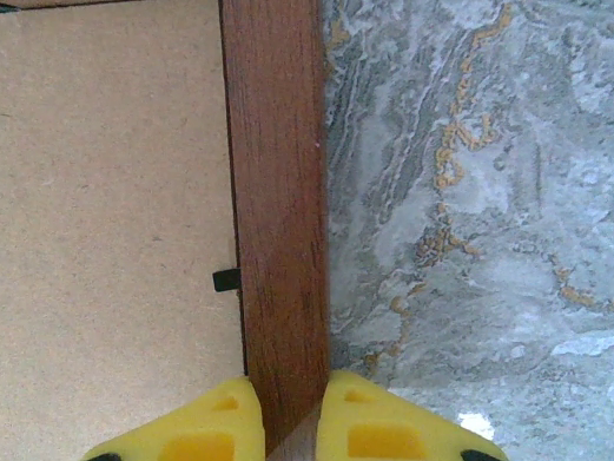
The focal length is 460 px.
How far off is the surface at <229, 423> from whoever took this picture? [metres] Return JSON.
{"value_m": 0.072}
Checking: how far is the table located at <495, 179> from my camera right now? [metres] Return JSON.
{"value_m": 0.089}
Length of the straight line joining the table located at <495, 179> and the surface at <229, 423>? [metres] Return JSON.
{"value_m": 0.065}
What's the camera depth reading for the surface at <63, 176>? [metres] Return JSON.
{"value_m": 0.097}
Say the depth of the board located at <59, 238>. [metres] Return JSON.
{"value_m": 0.100}
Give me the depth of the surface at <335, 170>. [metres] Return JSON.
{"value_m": 0.091}
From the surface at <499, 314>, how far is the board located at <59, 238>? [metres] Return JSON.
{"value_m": 0.096}
